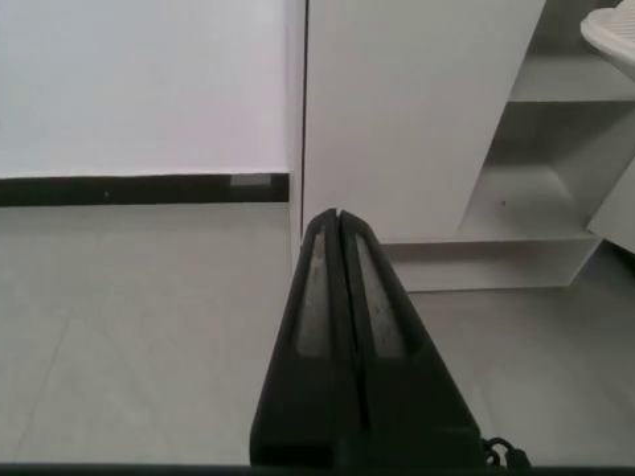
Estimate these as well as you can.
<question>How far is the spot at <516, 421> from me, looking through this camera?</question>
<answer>60.2 cm from the camera.</answer>
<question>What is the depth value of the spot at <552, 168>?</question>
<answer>Looks like 74.8 cm.</answer>
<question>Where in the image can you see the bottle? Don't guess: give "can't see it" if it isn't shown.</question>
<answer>can't see it</answer>
